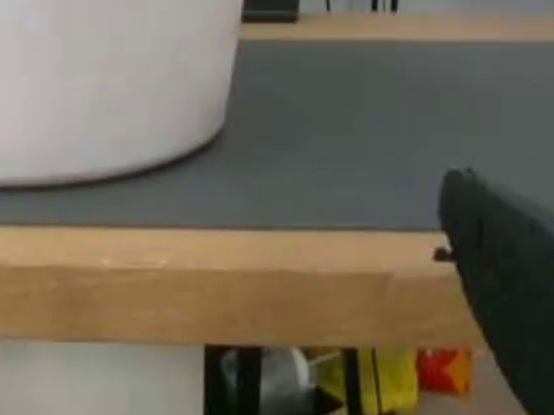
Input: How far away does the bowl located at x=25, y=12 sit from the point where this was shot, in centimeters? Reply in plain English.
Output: 24 cm.
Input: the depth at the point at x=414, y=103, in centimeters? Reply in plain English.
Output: About 44 cm from the camera.
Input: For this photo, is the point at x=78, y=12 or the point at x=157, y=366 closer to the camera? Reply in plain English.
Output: Should be the point at x=78, y=12.
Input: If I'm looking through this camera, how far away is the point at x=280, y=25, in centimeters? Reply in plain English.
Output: 75 cm from the camera.
